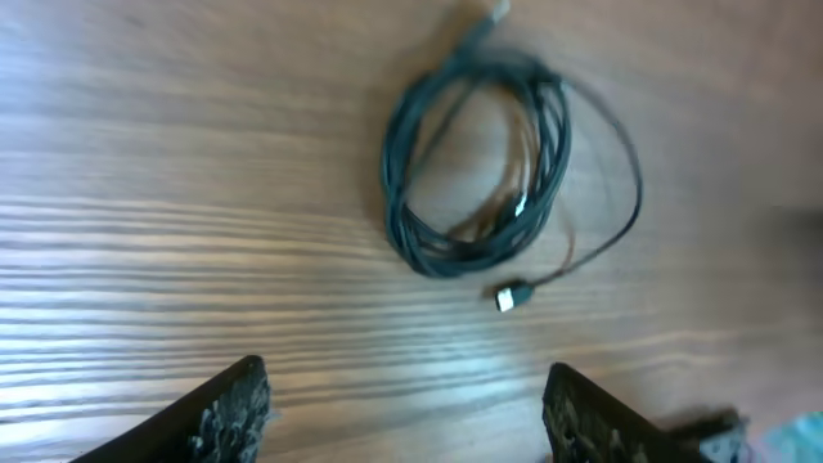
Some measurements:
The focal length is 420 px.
Query: The small plug at 512,295, left or right of the fingertips, and how much (cm)?
Result: right 7.0 centimeters
Query: Determine if the end effector, advanced 40 centimeters along its pointing direction, would still be short of the small plug at 512,295. Yes or no?
Result: no
